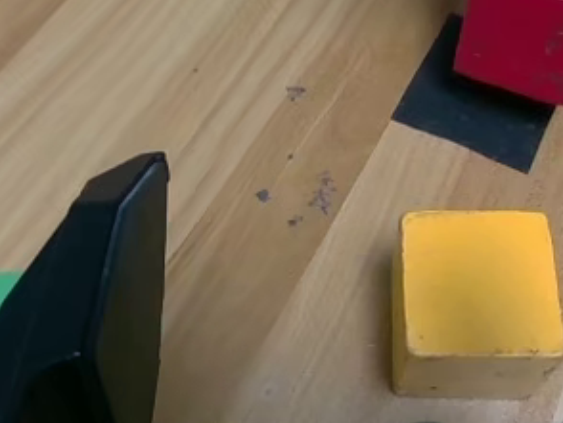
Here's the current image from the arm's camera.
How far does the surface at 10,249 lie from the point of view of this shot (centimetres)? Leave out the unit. 25.0
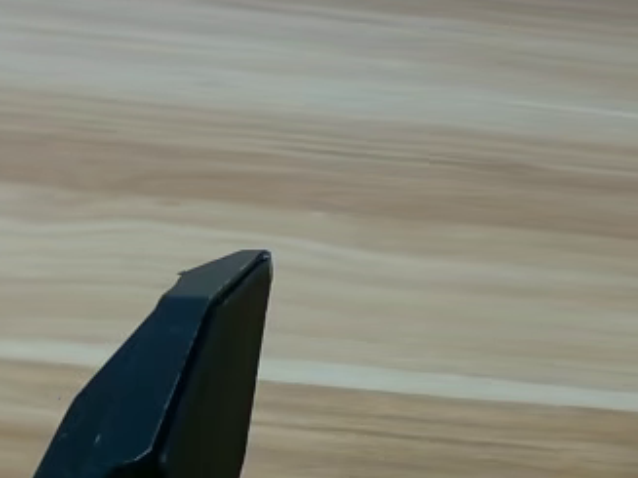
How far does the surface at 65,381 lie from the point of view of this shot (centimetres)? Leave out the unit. 24.4
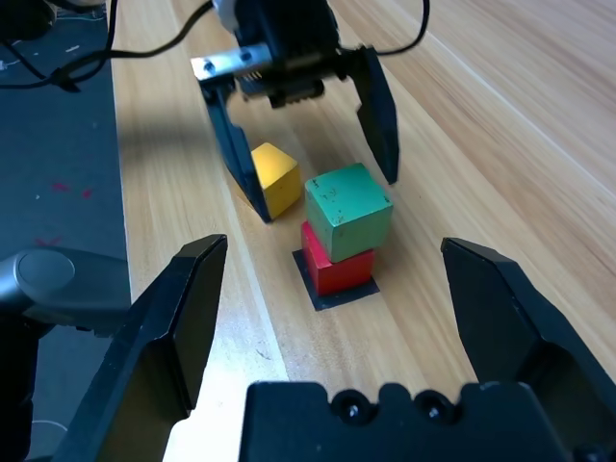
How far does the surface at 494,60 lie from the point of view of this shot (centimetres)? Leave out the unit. 45.2
